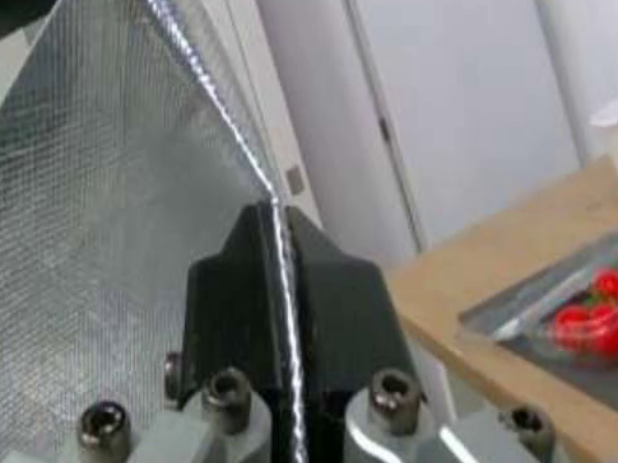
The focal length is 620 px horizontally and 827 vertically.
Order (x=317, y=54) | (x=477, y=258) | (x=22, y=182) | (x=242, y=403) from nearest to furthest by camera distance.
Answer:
(x=242, y=403) → (x=22, y=182) → (x=477, y=258) → (x=317, y=54)

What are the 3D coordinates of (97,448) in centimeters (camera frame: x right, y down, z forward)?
(-3.0, 2.3, 8.5)

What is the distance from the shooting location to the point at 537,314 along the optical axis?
0.56 metres

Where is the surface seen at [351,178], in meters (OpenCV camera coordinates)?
(0.090, -0.090, 1.446)

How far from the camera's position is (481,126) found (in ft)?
4.80

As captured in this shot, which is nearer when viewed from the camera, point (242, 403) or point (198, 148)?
point (242, 403)

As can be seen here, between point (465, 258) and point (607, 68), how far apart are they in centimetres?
68.9

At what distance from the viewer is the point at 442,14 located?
1435 millimetres

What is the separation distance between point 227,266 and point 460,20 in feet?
4.65

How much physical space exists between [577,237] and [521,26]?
0.79m

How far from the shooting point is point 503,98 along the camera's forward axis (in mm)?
1469

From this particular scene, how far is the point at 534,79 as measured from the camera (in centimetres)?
148.1

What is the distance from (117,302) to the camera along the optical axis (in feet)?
0.50

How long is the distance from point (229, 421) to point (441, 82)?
1409 mm

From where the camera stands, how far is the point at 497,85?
1465mm

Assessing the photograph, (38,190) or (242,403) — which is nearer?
(242,403)

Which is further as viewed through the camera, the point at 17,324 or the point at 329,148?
the point at 329,148

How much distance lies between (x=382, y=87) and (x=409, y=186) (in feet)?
0.59

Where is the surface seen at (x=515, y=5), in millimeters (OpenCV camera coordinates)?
(460, -385, 1466)

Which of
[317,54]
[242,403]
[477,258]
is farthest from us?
[317,54]

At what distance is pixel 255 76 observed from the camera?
4.120 ft

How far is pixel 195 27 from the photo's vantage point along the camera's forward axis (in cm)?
13.9

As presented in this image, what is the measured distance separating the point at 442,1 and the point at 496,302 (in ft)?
2.83
